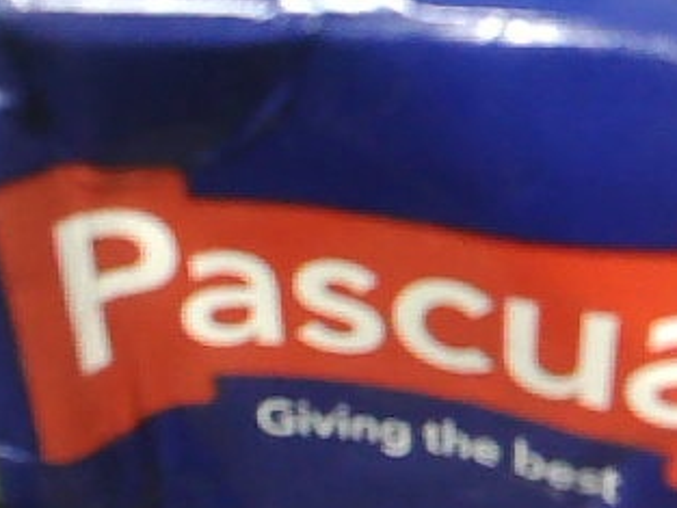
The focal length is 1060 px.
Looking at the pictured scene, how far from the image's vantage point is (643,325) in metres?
0.060

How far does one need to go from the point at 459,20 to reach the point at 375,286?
0.017 meters

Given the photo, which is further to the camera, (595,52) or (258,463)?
(258,463)

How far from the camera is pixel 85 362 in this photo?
2.63 inches

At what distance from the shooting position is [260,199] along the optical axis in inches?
2.32

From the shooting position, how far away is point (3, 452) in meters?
0.073

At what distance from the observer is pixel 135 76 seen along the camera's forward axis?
0.055 meters

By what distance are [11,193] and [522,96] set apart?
0.092 ft

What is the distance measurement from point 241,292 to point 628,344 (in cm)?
2.3

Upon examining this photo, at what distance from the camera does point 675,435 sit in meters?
0.065

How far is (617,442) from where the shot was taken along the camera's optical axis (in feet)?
0.216

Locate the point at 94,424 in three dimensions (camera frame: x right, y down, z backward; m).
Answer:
(-0.015, 0.011, -0.070)

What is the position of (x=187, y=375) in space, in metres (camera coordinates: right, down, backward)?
(-0.009, 0.007, -0.067)

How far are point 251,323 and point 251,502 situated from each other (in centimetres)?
1.5

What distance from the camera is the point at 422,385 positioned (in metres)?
0.066

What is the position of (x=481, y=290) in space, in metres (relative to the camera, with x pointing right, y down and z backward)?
(0.008, 0.002, -0.061)

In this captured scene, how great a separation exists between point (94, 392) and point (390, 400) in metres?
0.018

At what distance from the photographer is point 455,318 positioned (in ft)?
0.204
